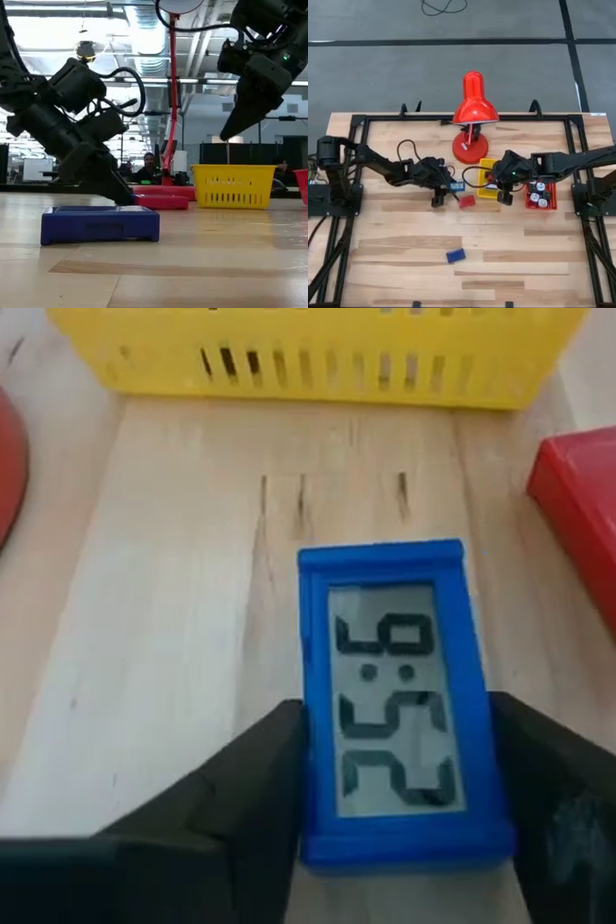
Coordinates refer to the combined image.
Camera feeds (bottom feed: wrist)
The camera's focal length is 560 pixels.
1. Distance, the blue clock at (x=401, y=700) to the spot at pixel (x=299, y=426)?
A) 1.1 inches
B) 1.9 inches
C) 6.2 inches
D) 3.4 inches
D
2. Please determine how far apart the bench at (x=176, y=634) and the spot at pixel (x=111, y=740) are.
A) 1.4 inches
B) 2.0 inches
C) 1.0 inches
C
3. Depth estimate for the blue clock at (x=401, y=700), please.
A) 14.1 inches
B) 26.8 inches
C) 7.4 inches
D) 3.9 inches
D
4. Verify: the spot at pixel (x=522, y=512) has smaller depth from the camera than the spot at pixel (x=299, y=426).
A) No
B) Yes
B
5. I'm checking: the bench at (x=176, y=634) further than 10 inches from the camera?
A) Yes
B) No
B
